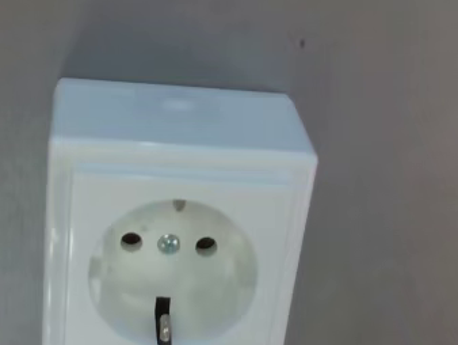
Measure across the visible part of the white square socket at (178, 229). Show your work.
Physical span ≈ 5.8 cm
Edges: (46, 221), (301, 238)
Apparent span = √((301 - 46)² + (238 - 221)²) = 256 px
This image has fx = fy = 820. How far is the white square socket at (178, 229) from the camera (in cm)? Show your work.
Depth = focal length × physical span / apparent span = 820 × 5.8 / 256 = 18.6 cm
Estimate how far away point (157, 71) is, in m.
0.221
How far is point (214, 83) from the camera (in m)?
0.223
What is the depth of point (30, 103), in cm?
22.5
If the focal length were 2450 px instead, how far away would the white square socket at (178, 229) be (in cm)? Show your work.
Depth = focal length × physical span / apparent span = 2450 × 5.8 / 256 = 55.5 cm
